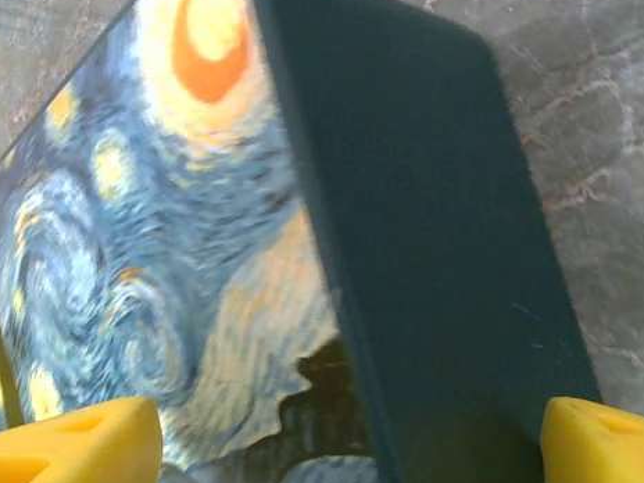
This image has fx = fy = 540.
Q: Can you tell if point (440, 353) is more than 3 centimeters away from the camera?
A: Yes.
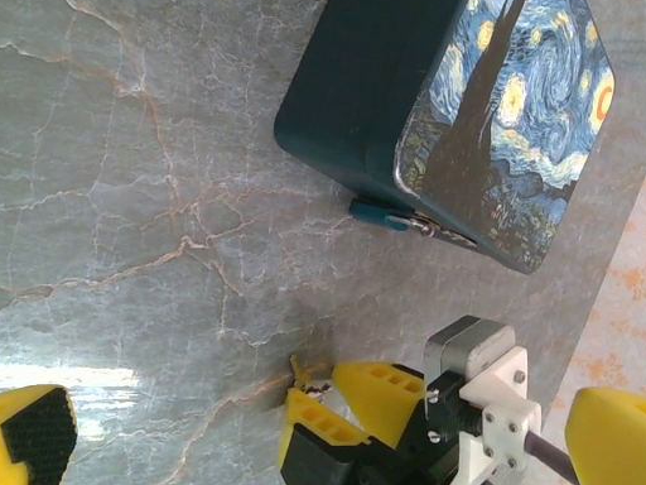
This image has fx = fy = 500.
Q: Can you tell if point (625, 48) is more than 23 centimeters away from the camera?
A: Yes.
